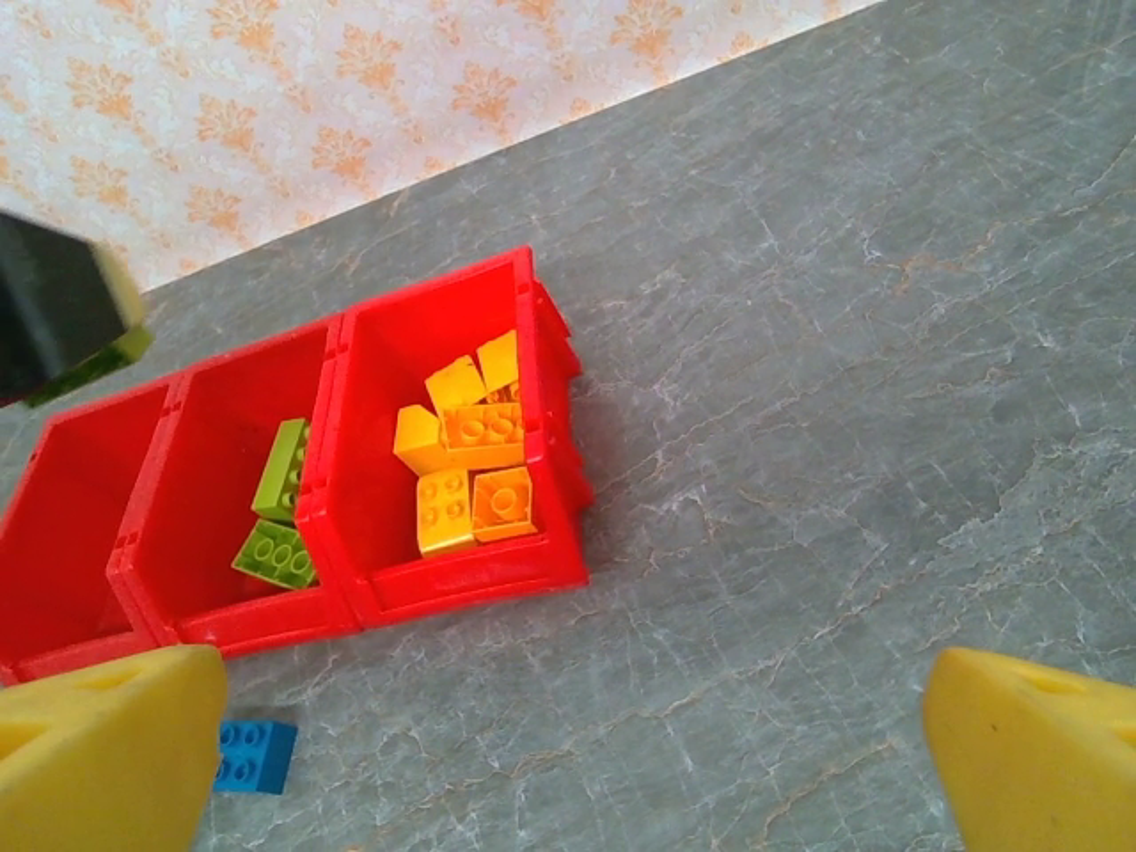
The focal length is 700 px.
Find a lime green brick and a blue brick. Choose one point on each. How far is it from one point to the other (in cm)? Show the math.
Lime green brick: pixel (277, 492), depth ≈ 41.2 cm
Blue brick: pixel (254, 746), depth ≈ 34.8 cm
Gap in the image plane ≈ 12.3 cm
Depth gap = 41.2 - 34.8 = 6.4 cm
Distance = sqrt(gap in the image plane^2 + depth gap^2) = sqrt(12.3^2 + 6.4^2) = 13.9 cm
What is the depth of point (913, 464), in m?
0.32
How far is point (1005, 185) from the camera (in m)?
0.39
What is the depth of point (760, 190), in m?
0.46
